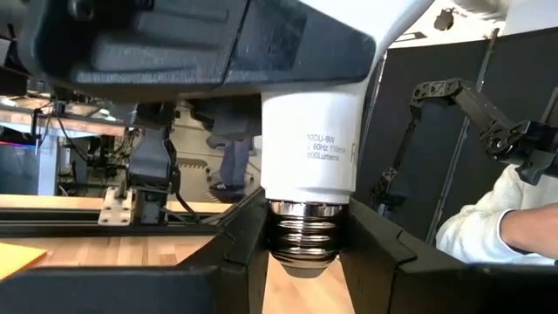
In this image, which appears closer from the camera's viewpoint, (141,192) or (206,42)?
(206,42)

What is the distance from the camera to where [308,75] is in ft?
0.257

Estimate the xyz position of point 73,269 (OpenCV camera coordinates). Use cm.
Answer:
(-2.6, 1.4, 3.4)

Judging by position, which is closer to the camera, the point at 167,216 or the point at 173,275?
the point at 173,275

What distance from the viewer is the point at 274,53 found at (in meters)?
0.077

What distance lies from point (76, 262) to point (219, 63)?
0.436m

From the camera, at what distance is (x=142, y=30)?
0.076 metres

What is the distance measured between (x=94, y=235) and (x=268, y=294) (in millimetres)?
295

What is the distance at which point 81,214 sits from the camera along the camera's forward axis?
481 mm

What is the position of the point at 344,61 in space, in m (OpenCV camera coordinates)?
(0.018, -0.027, 0.079)

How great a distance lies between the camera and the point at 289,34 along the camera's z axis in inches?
3.04

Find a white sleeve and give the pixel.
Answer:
[488, 221]

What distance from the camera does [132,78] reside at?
76 mm

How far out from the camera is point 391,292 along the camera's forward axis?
0.202 ft

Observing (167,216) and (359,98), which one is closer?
(359,98)

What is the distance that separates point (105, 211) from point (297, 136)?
527 millimetres

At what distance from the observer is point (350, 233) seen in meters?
0.084

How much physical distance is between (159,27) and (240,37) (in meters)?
0.022
